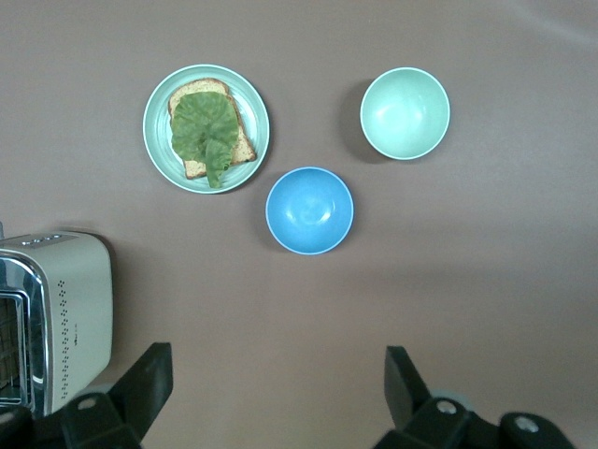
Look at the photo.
Q: Specify the displacement of the fingertips to the bowl located at (310, 201), resolved along the gripper's left-right, up-down and forward-back axes. Tell me briefly.
A: 0.9 inches right, 2.7 inches up and 17.3 inches forward, gripper frame.
